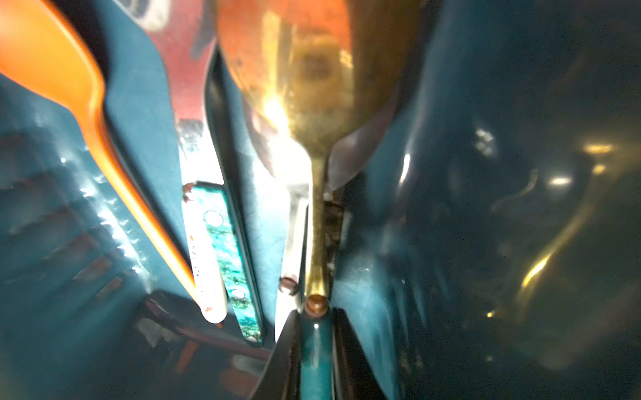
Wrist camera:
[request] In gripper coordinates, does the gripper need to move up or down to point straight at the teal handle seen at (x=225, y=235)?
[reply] up
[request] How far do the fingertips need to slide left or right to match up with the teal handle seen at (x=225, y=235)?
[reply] 3.6 cm to the left
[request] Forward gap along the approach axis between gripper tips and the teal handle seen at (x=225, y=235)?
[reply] approx. 0.9 cm
